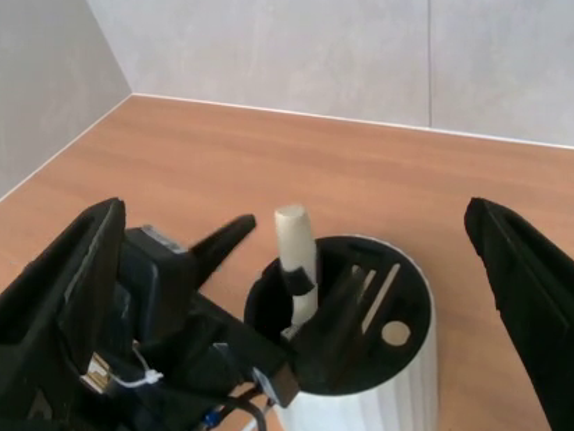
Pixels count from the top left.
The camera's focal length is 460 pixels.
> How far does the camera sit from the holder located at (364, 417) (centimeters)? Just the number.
30.7
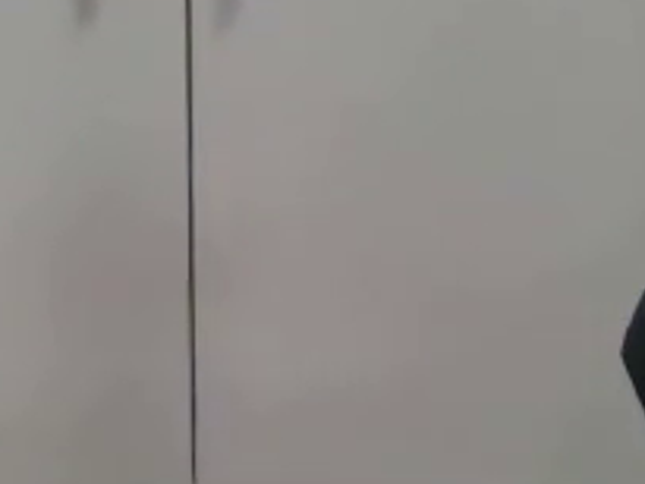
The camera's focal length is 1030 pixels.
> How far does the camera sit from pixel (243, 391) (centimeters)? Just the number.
79.3
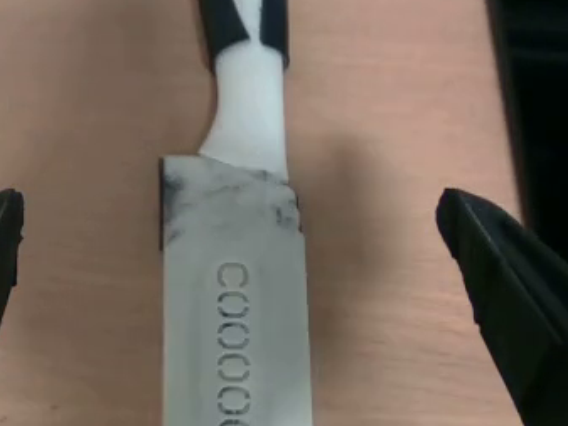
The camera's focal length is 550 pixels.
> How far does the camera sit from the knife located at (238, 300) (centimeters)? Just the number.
15.1
